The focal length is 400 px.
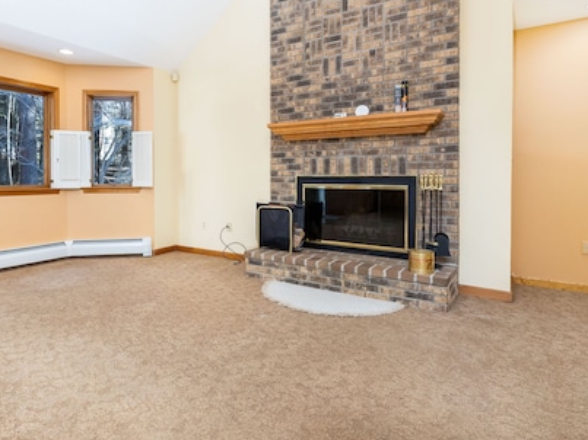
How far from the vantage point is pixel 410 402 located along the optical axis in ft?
6.58

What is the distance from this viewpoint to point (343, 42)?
13.0 feet

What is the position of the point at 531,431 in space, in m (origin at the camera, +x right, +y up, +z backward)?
(0.91, -0.83, -1.87)

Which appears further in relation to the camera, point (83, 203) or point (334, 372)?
point (83, 203)

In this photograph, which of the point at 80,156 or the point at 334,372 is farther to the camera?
the point at 80,156

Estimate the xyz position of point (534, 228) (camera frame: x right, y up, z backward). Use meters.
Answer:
(2.19, -0.04, -4.23)

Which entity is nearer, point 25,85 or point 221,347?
point 221,347

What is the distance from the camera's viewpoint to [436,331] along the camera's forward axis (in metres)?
2.91

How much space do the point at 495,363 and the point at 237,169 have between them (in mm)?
3184

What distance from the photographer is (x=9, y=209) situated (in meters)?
4.05

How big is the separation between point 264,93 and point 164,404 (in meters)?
3.53

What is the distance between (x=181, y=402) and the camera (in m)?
1.82

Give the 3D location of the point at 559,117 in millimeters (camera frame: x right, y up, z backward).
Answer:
(2348, 961, -4046)

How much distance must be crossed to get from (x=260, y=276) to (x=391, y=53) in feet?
8.00

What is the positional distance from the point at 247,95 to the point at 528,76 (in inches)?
109

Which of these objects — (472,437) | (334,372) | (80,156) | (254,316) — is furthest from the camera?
(80,156)

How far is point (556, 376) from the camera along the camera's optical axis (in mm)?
2379

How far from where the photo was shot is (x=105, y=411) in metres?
1.71

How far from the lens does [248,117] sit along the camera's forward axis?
460 cm

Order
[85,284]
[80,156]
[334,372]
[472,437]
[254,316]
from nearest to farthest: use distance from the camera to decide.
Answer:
[472,437]
[334,372]
[254,316]
[85,284]
[80,156]

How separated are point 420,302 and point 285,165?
190cm

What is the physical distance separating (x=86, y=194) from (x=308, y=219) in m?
2.78

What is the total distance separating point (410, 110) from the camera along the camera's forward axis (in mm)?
3743
